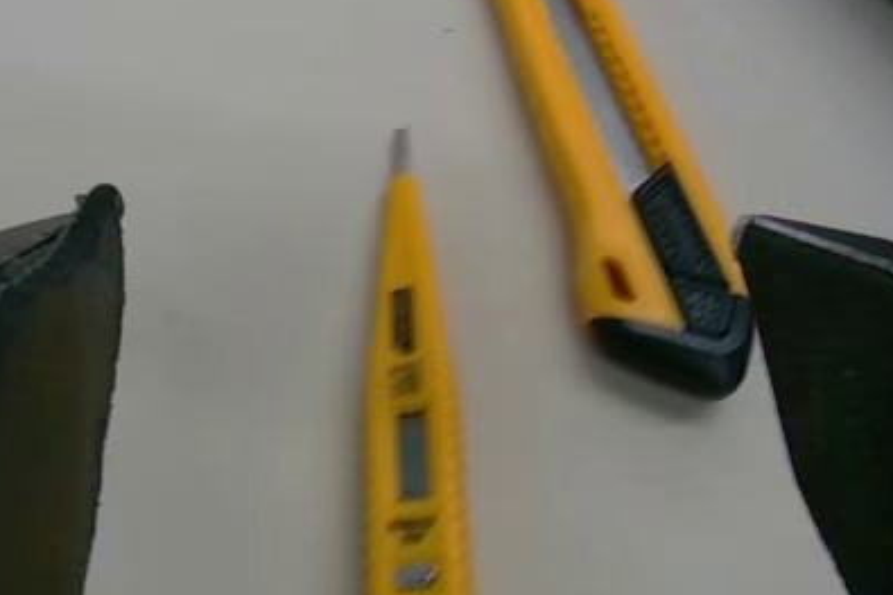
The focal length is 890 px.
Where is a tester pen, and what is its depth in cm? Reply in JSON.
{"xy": [412, 471], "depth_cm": 16.6}
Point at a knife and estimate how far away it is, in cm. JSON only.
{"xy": [593, 130], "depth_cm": 21.0}
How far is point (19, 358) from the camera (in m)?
0.065
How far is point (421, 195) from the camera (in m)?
0.212
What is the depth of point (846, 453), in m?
0.078
